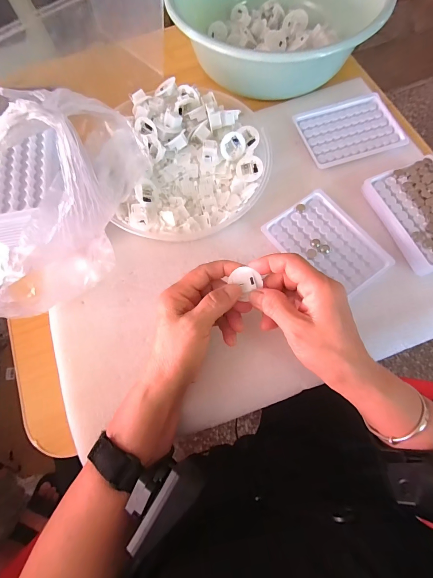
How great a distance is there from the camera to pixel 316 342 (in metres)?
0.23

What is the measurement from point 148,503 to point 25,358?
221mm

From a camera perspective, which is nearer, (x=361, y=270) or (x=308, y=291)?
(x=308, y=291)

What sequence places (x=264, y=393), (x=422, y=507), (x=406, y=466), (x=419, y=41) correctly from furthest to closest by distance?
1. (x=419, y=41)
2. (x=264, y=393)
3. (x=406, y=466)
4. (x=422, y=507)

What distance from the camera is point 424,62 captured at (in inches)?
58.94

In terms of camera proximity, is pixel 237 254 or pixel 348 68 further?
pixel 348 68

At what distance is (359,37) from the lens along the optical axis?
39.0cm

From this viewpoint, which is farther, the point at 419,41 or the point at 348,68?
the point at 419,41

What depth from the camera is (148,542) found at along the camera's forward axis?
22.2 centimetres

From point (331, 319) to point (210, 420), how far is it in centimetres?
17.0

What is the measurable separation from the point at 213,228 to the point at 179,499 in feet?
0.88

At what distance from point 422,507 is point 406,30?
2107 millimetres

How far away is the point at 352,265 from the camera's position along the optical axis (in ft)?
1.10

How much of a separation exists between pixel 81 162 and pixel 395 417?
0.979ft

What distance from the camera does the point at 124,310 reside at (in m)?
0.33

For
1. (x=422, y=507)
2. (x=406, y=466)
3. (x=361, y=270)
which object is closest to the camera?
(x=422, y=507)

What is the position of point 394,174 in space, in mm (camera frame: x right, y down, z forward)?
(216, -139, 353)

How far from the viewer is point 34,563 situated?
23.0cm

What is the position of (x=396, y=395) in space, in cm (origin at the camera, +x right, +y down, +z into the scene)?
(14.5, 8.6, 23.4)

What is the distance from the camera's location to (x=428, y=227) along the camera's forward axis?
329 mm

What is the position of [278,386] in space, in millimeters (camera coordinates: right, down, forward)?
(65, 102, 303)

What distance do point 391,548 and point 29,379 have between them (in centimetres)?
36.4

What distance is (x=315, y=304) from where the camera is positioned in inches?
9.20
